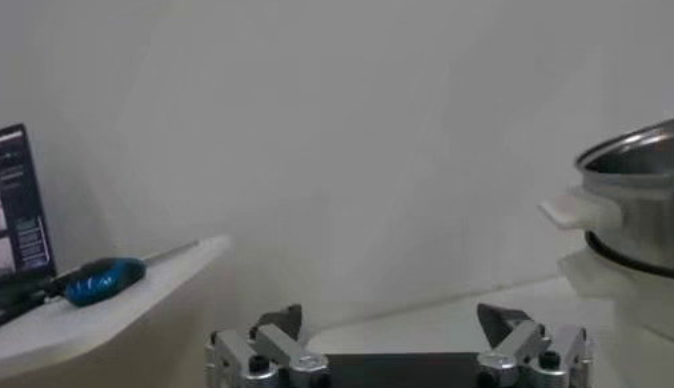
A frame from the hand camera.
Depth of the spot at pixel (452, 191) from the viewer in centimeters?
67.1 centimeters
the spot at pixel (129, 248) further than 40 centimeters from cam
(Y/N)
Y
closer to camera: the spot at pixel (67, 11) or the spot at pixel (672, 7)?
the spot at pixel (672, 7)
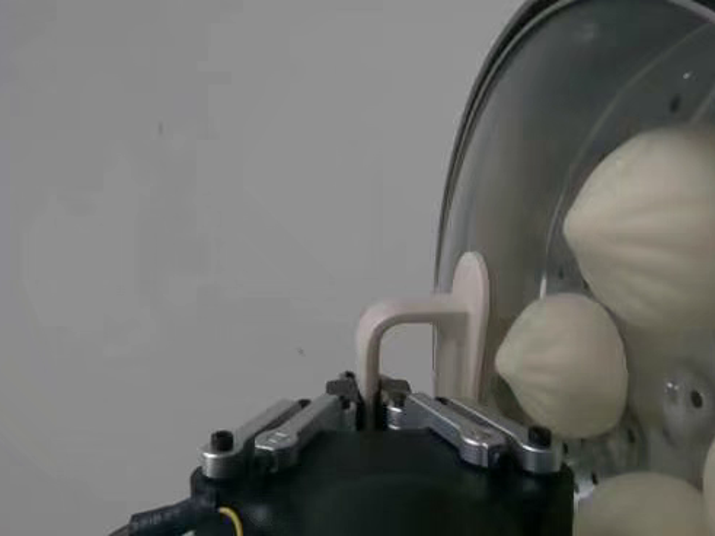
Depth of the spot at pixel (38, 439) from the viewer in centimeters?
50.2 centimeters
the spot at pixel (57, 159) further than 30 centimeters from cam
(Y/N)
Y
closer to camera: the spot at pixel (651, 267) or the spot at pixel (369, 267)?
the spot at pixel (651, 267)
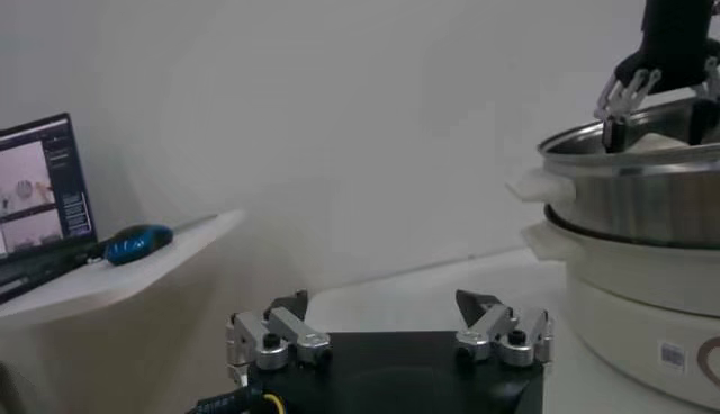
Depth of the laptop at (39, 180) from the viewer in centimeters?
67.5 centimeters
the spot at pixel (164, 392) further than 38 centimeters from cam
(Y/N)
Y
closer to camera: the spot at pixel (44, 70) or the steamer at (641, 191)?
the steamer at (641, 191)
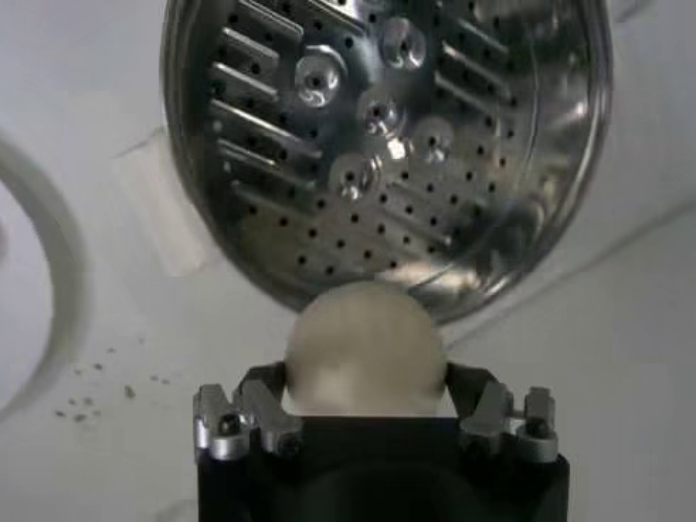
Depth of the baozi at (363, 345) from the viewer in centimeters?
22.1 centimeters
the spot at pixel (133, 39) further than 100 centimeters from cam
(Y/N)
N
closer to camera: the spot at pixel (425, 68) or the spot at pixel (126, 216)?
the spot at pixel (425, 68)
